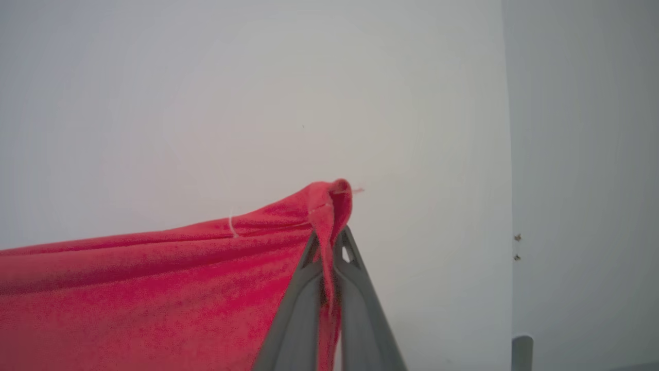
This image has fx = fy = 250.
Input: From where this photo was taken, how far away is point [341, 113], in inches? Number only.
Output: 18.3
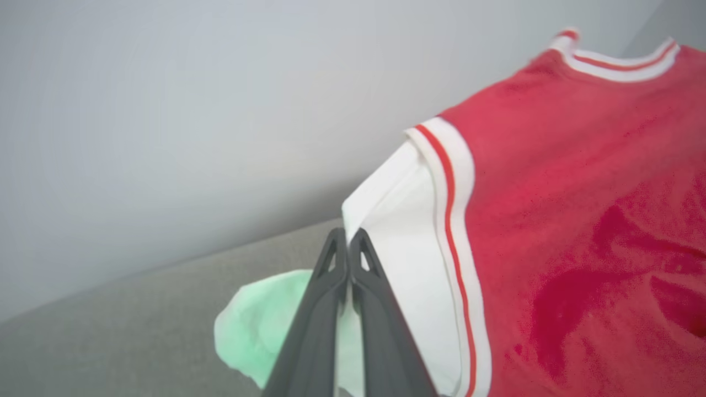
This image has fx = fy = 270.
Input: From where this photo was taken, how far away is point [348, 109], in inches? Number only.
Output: 13.0
